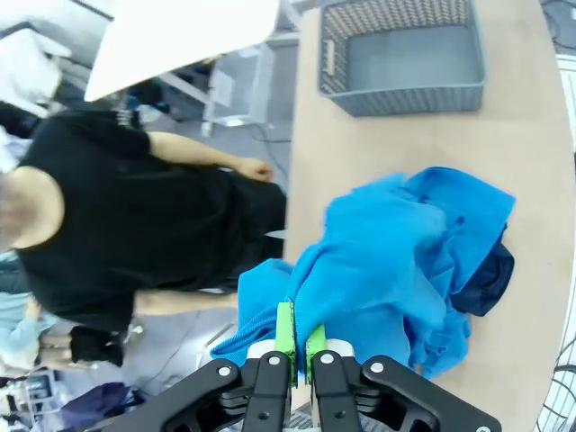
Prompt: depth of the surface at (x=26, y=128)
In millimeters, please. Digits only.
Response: 1578

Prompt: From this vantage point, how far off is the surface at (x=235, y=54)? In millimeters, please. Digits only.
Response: 2004

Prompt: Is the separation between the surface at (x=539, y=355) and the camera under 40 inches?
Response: yep

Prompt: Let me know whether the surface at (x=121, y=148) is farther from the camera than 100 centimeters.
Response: nope

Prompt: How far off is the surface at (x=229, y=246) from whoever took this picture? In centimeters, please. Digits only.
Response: 80.2

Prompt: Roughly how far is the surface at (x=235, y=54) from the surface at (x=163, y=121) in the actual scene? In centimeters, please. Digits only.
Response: 80.9

